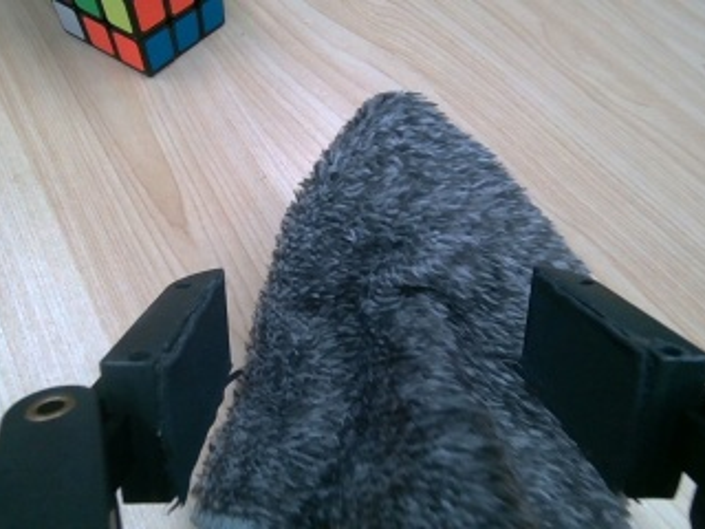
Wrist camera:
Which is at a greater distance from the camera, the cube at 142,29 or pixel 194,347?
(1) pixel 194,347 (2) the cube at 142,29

(2)

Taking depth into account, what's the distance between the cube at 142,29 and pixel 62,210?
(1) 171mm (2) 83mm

(2)

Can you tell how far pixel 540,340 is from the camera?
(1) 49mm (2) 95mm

(2)

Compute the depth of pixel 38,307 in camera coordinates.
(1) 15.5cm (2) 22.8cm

(1)

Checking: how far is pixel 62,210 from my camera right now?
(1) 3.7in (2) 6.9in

(2)

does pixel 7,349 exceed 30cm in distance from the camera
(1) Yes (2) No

(2)

